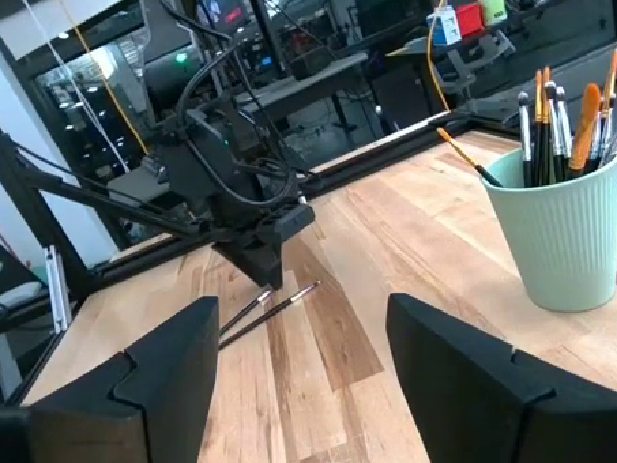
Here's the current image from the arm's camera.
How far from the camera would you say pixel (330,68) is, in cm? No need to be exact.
approx. 125 cm

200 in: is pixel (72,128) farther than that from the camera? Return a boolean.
false

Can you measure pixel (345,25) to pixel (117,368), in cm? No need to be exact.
approx. 372 cm

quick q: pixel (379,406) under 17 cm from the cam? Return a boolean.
false

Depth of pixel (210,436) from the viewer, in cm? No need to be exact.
approx. 35 cm

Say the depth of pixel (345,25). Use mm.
approx. 3421 mm

